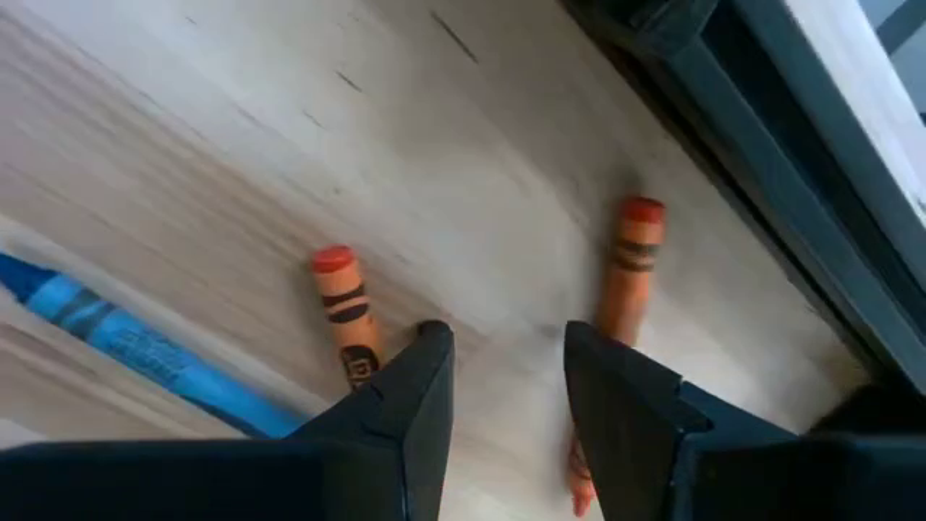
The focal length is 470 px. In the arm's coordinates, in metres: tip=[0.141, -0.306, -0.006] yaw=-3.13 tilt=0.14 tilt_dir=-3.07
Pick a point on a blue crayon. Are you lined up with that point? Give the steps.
Blue crayon: at (55, 297)
Going straight down, the gripper lands at: (513, 332)
Error right in the image ≈ -0.091 m
Error up in the image ≈ 0.018 m
Image right, in the arm's axes = (cos(yaw), sin(yaw)) = (cos(-3.13), sin(-3.13)) = (-1.000, -0.012)
Image up, in the arm's axes = (-sin(yaw), cos(yaw)) = (0.012, -1.000)
Move = error right * image right + error up * image up = -0.091 * (-1.000, -0.012) + 0.018 * (0.012, -1.000) = (0.091, -0.017) m
New position = tip + move = (0.141, -0.306) + (0.091, -0.017) = (0.232, -0.323) m
Length of the move = sqrt(0.091^2 + (-0.017)^2) = 0.093 m
Lined up (within 0.02 m)? 0.093 >= 0.02, so no
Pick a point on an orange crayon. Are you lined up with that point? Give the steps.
Orange crayon: at (336, 267)
Going straight down, the gripper lands at: (513, 332)
Error right in the image ≈ -0.039 m
Error up in the image ≈ 0.021 m
Image right, in the arm's axes = (cos(yaw), sin(yaw)) = (cos(-3.13), sin(-3.13)) = (-1.000, -0.012)
Image up, in the arm's axes = (-sin(yaw), cos(yaw)) = (0.012, -1.000)
Move = error right * image right + error up * image up = -0.039 * (-1.000, -0.012) + 0.021 * (0.012, -1.000) = (0.039, -0.021) m
New position = tip + move = (0.141, -0.306) + (0.039, -0.021) = (0.180, -0.327) m
Length of the move = sqrt(0.039^2 + (-0.021)^2) = 0.044 m
Lined up (within 0.02 m)? 0.044 >= 0.02, so no
